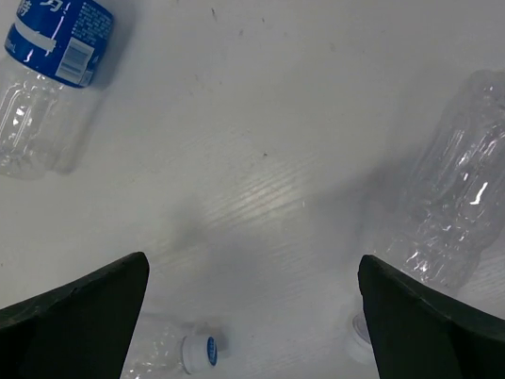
lateral offset of the bottle at column 166, row 351 from the gripper fingers?
(A) left 8.8cm
(B) right 8.8cm
A

Which way is the blue label at column 59, row 34, left or right of the gripper jaws?
(A) left
(B) right
A

If we only count the gripper's forward direction, how far is the bottle at column 166, row 351 from the fingertips?
(A) 2.5cm
(B) 4.4cm
B

how much further forward from the jaw tips to the blue label at column 59, row 34
(A) 13.1cm
(B) 19.8cm
(C) 30.0cm
B

